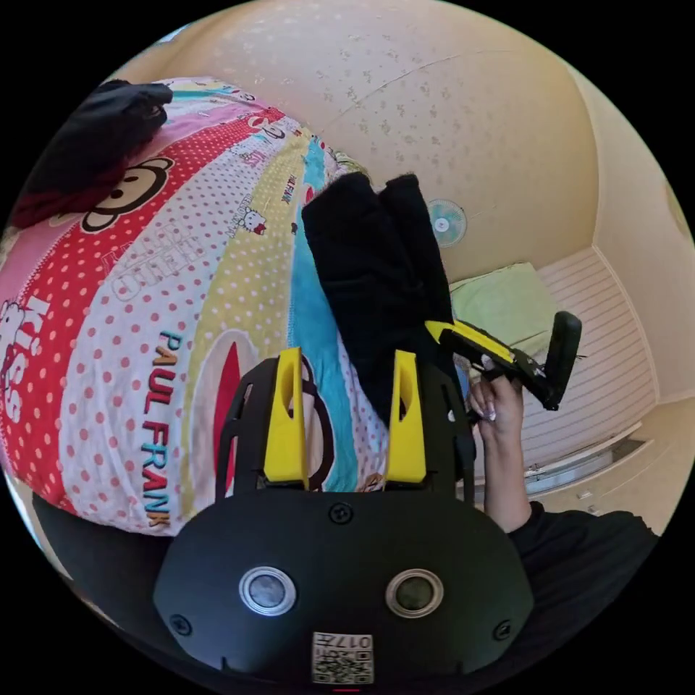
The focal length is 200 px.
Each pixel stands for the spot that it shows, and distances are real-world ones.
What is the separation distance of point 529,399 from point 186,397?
116.35 inches

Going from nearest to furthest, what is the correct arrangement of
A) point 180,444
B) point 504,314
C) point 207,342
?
point 180,444
point 207,342
point 504,314

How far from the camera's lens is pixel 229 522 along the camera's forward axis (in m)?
0.040

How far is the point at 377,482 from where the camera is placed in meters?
0.311

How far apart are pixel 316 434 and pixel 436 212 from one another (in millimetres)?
1718

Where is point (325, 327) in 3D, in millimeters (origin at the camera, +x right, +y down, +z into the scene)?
(-47, -51, 355)

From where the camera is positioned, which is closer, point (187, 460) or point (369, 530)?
point (369, 530)

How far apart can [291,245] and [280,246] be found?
3.4 centimetres

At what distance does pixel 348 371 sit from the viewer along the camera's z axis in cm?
36.1

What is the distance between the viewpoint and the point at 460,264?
2073 mm

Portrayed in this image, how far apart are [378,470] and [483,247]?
2.486 m

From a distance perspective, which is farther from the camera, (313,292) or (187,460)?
(313,292)

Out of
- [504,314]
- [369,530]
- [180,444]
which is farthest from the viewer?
[504,314]

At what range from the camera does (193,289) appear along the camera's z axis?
186 millimetres

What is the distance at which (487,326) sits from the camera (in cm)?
201.1

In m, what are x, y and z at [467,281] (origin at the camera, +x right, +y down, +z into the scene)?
(1.456, -0.947, 2.240)

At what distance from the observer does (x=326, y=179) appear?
0.676 m

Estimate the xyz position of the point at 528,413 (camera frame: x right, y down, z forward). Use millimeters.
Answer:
(2167, 695, 1894)

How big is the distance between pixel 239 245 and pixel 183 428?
264 mm

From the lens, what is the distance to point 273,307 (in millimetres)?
275

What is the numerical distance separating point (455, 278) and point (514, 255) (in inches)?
32.65

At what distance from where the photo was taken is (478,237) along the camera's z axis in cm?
168.0

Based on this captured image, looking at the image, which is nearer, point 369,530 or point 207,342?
point 369,530
